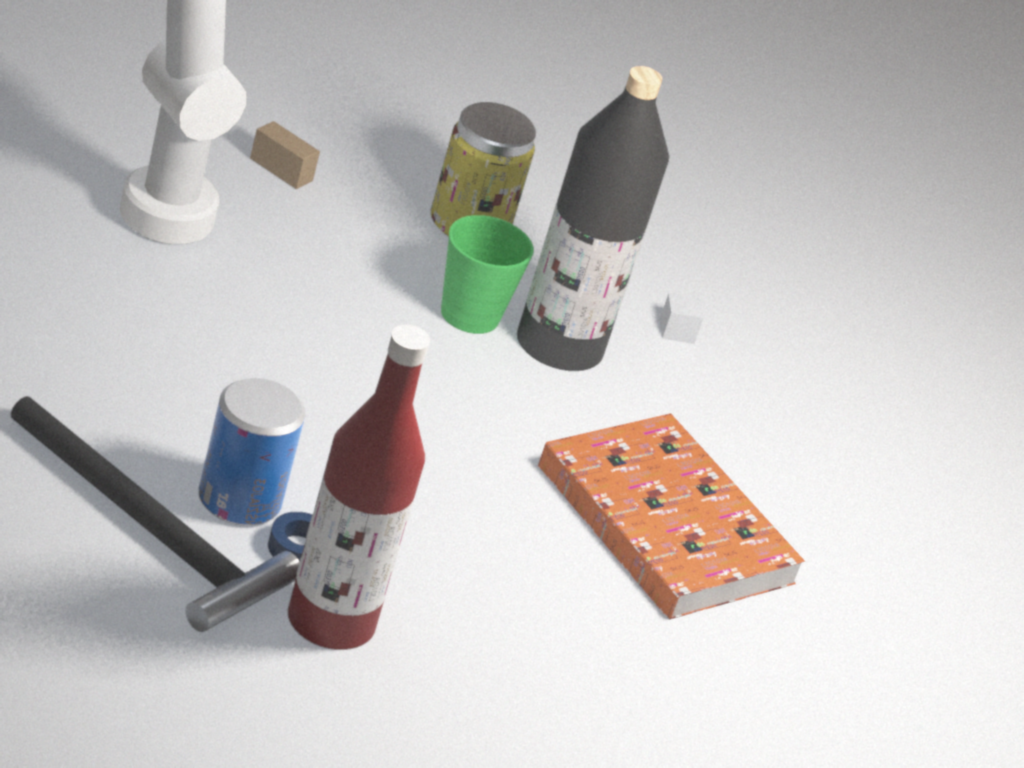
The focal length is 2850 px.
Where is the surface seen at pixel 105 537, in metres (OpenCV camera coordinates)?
(-0.341, 0.129, 2.393)

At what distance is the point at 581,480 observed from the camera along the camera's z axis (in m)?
2.56

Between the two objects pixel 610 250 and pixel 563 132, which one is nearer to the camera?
pixel 610 250

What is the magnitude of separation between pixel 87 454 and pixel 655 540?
0.50 metres

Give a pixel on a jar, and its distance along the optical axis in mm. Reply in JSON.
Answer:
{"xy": [484, 165], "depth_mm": 2799}

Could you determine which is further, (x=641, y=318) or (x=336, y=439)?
(x=641, y=318)

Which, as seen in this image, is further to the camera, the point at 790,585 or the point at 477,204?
the point at 477,204

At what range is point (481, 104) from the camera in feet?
9.31

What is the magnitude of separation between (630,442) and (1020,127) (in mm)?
924

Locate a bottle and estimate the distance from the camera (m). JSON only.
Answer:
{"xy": [363, 507], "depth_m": 2.261}

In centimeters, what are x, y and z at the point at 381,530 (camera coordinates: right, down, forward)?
(-10.4, 11.7, 227.9)

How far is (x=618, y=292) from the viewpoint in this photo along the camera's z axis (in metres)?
2.70

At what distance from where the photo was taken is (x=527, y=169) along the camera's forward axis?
9.279 feet

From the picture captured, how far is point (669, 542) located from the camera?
252.4 centimetres

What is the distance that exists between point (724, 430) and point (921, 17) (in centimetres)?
95.2

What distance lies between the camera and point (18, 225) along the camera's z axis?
2.71 meters

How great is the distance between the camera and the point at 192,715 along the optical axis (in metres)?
2.26

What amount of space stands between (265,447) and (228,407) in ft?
0.15

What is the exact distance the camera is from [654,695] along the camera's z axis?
240.6 cm
